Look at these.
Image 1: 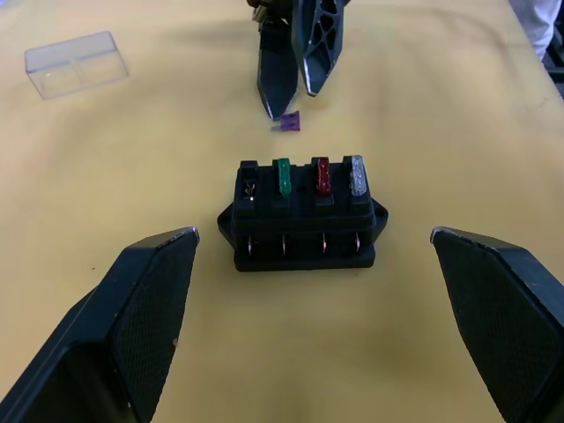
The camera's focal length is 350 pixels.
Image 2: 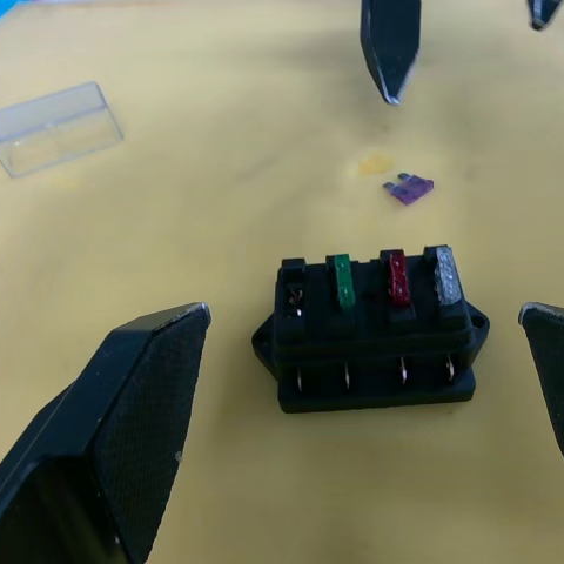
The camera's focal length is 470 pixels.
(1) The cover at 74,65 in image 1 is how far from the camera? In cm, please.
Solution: 25.1 cm.
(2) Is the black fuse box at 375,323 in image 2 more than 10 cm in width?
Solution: No.
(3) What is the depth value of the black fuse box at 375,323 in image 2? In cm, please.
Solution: 14.0 cm.
